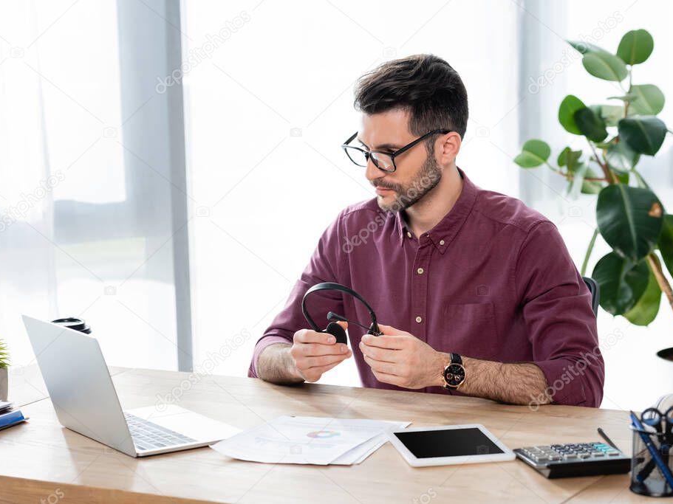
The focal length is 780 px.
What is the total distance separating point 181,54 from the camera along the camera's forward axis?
3571 mm

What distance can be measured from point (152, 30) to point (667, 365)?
254cm

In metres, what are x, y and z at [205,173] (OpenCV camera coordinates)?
(-0.60, -0.36, 3.61)

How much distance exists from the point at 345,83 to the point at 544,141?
878 mm

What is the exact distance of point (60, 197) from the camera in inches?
132

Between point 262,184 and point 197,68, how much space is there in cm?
60

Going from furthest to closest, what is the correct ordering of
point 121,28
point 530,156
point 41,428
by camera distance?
point 121,28 > point 530,156 > point 41,428

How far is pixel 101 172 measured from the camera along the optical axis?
3429 mm

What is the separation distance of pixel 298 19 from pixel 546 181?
1.28 metres

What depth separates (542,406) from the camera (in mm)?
1645

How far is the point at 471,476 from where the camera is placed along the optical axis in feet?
4.10

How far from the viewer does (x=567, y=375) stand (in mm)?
1699

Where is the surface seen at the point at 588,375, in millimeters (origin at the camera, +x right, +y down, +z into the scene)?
(556, 272, 1721)

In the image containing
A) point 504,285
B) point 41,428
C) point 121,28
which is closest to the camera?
point 41,428

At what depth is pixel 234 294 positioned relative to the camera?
3.65 m

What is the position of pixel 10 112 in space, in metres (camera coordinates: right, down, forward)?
(-1.28, -0.55, 3.11)

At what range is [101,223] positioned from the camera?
3.46m

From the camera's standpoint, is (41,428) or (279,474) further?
(41,428)

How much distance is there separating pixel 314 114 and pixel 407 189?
1.49 metres

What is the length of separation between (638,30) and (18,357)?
2695mm

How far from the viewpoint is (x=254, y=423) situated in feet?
5.15

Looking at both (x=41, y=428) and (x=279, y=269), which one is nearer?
(x=41, y=428)

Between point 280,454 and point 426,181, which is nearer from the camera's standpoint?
point 280,454
